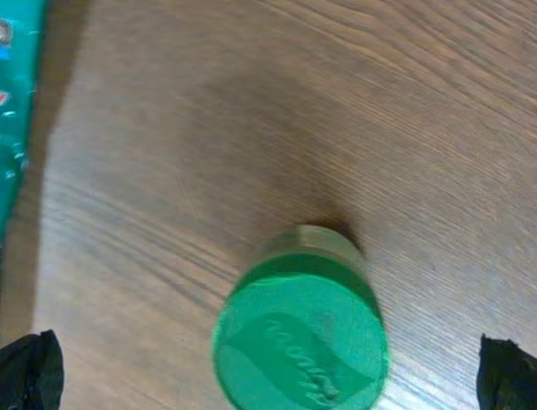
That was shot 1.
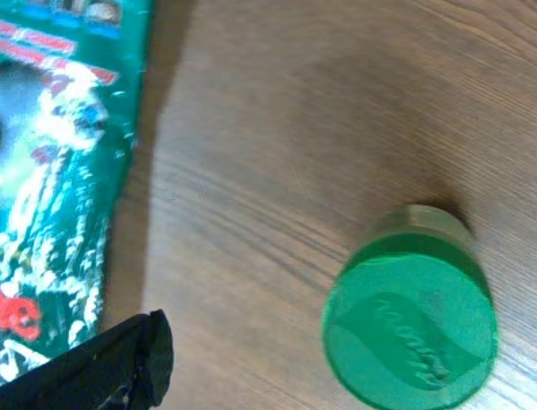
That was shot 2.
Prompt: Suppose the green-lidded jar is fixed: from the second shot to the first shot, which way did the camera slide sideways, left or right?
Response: right

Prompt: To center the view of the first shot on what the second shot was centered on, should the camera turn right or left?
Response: left

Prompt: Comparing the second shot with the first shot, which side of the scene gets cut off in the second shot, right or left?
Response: right

